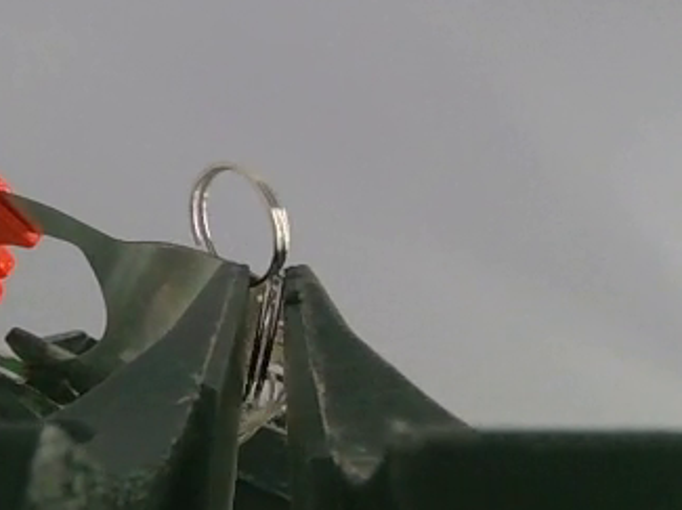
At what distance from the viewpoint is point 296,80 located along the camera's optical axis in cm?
80.5

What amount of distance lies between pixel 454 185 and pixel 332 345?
0.73m

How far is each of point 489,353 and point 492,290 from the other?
0.202 feet

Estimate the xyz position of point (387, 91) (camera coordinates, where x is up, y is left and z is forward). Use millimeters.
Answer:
(165, -46, 817)

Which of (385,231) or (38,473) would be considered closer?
(38,473)

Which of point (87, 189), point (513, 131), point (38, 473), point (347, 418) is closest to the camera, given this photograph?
point (38, 473)

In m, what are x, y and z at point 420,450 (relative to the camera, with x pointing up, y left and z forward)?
(-0.008, -0.003, 0.036)

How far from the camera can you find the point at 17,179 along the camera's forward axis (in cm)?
76.9

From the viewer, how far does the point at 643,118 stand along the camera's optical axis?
850mm

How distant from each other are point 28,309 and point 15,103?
201mm

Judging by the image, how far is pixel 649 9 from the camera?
0.85 metres

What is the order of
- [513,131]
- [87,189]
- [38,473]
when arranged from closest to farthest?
[38,473] < [87,189] < [513,131]

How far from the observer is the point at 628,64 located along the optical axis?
2.786ft

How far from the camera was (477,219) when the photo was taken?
32.57 inches

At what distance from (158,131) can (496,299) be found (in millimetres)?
373

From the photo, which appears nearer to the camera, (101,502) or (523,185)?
(101,502)

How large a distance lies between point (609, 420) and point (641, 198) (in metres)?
0.22

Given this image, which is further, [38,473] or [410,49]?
[410,49]

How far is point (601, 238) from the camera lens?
2.765ft

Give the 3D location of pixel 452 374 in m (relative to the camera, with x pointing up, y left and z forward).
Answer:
(-0.115, -0.107, 0.822)

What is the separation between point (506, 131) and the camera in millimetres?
832

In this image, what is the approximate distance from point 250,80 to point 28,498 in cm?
79.1

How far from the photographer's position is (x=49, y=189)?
773 mm
